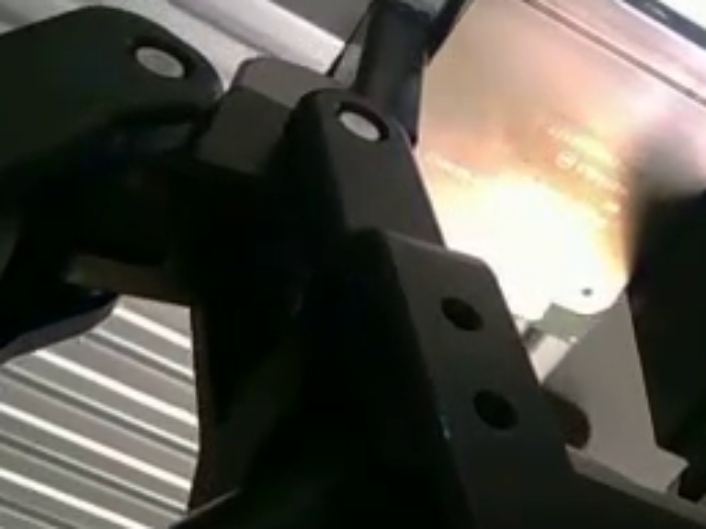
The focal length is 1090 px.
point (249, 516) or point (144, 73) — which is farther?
point (144, 73)

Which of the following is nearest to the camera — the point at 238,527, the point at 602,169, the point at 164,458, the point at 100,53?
the point at 238,527

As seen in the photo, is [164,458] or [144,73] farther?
[164,458]

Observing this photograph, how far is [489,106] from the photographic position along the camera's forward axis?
5.40 inches

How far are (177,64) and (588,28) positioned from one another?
0.050 meters

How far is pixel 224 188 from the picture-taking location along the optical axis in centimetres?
10.5

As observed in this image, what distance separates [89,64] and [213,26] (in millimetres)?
303

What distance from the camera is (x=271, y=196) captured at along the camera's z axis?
4.17 inches

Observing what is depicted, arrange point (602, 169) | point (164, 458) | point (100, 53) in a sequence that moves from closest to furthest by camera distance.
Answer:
point (100, 53)
point (602, 169)
point (164, 458)

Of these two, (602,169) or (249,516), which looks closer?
(249,516)

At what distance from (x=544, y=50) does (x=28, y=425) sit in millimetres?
439

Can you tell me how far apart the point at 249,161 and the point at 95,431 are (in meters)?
0.438

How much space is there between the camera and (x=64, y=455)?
535 mm

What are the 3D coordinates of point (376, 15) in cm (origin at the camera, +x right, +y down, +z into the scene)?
(0.3, -3.2, 14.0)

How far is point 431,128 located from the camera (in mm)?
140

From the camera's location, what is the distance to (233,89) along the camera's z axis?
0.116m

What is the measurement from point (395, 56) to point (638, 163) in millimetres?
35

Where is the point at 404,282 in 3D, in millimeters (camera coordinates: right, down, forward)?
(4, 1, 86)

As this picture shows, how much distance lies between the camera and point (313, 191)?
0.100 meters

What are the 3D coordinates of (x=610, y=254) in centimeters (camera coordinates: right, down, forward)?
(3.6, -0.1, 14.9)

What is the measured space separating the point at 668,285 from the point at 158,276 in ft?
0.234

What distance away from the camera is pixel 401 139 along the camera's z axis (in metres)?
0.111

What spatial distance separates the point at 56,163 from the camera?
0.092 meters
